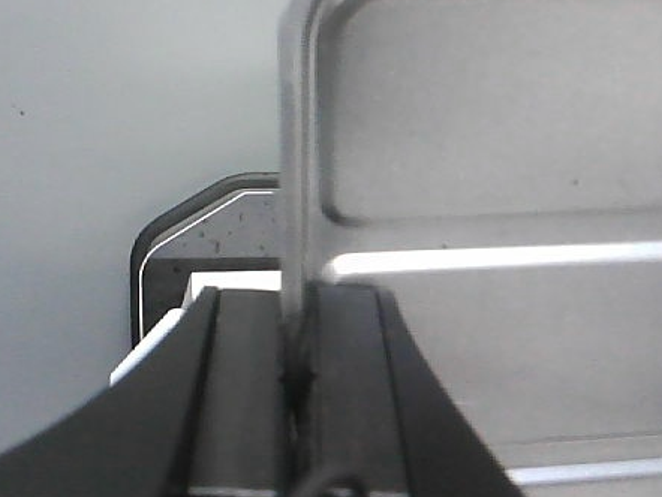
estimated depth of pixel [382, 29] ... 5 inches
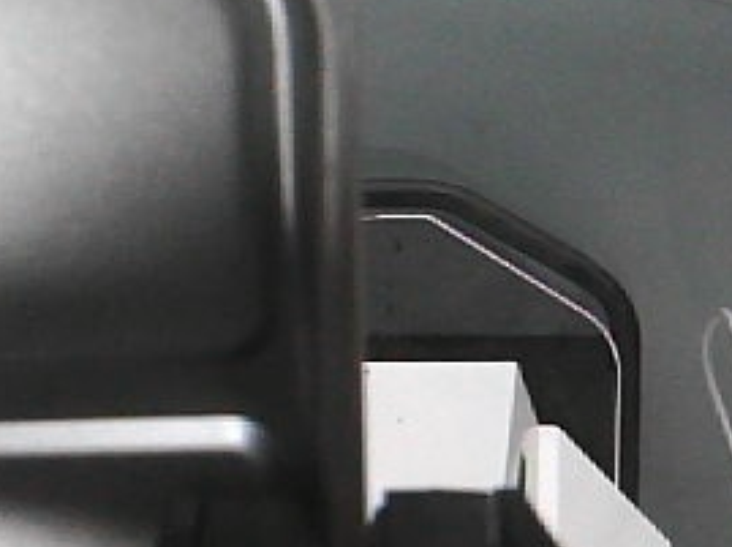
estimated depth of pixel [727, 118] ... 37 inches
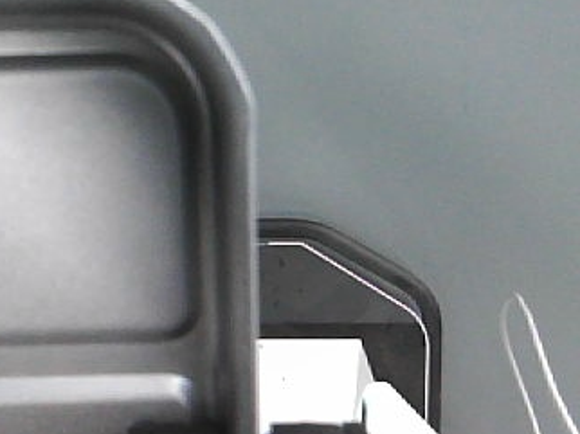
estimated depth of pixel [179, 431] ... 4 inches
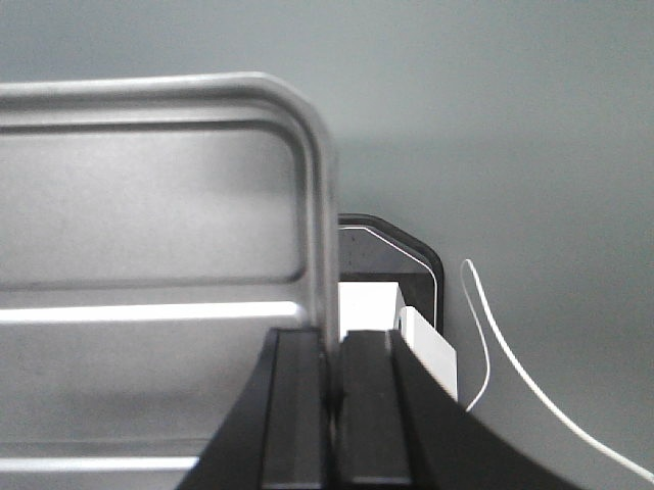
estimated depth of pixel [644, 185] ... 37 inches
